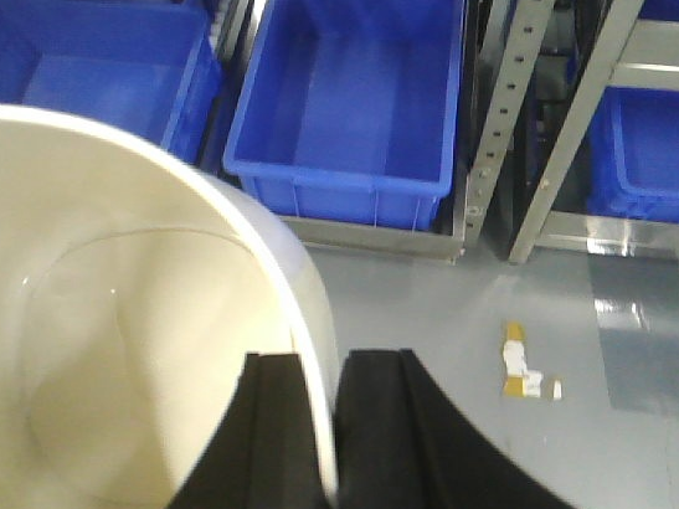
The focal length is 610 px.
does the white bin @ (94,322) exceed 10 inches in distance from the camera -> no
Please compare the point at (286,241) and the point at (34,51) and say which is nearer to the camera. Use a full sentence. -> Checking the point at (286,241) against the point at (34,51), the one with less depth is the point at (286,241).
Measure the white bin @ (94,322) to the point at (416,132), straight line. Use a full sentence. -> Going straight from the white bin @ (94,322) to the point at (416,132) covers 43.7 inches.
